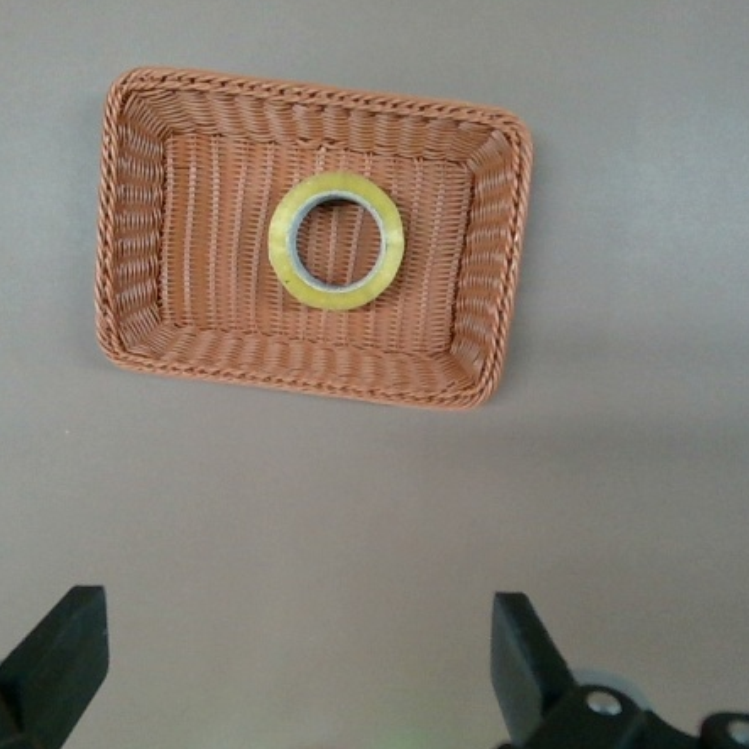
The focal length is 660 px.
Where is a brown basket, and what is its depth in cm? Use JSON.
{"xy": [207, 149], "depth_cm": 57.8}
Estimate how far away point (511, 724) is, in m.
0.135
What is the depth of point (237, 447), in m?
0.636
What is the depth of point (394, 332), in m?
0.603
